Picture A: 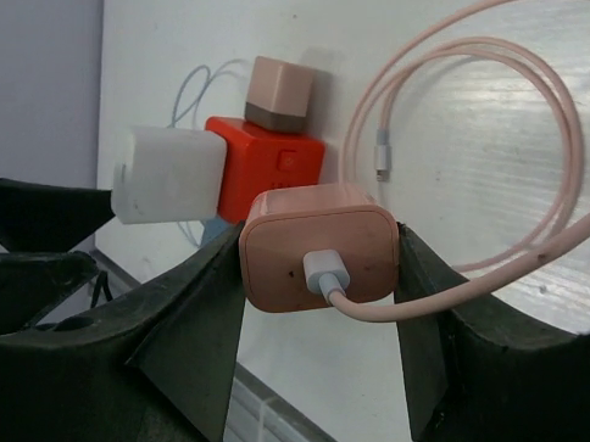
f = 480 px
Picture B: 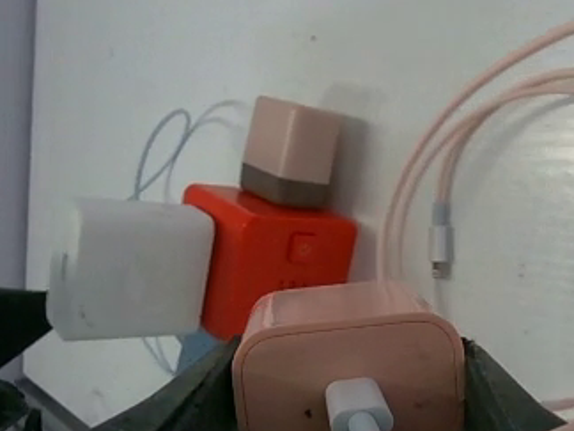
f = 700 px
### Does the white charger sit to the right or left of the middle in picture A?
left

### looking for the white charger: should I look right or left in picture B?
left

